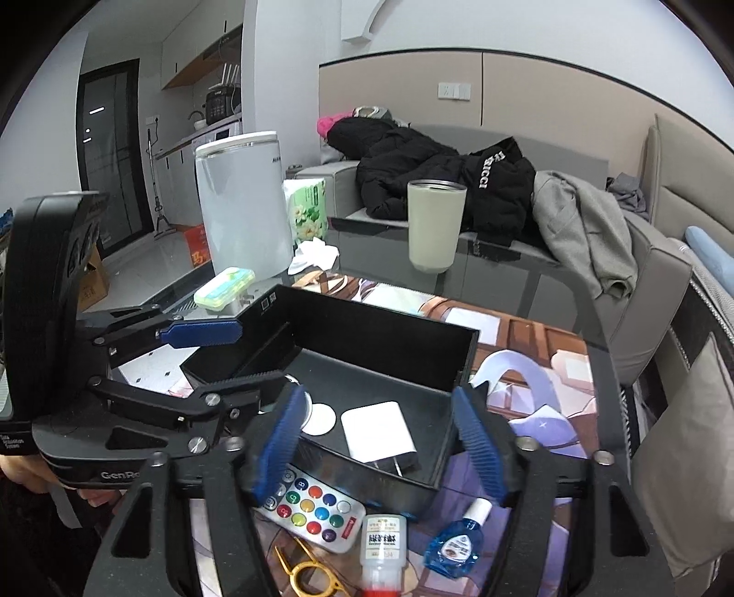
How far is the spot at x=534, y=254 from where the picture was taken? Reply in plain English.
70.1cm.
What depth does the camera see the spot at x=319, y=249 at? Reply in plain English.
44.4cm or so.
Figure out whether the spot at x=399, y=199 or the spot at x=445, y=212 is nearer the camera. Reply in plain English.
Going with the spot at x=445, y=212.
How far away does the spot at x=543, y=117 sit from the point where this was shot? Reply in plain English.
About 91.6cm.
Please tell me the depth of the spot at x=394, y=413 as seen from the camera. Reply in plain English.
The depth is 18.5cm.
